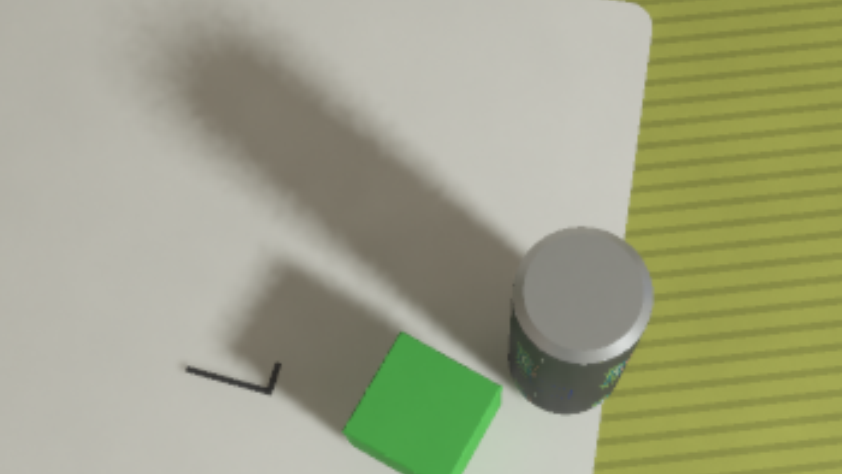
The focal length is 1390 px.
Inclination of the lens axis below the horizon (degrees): 74
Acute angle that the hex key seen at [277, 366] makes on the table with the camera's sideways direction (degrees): 16
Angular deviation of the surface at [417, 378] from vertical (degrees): 90
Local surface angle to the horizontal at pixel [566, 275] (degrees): 0
